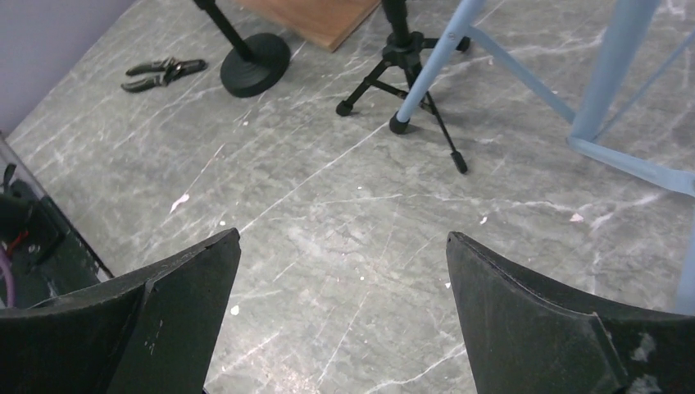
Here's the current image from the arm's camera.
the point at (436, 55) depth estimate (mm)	268
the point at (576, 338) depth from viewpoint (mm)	62
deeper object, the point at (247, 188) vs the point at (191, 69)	point at (191, 69)
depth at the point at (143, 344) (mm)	83
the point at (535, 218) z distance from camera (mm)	311
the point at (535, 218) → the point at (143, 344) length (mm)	309
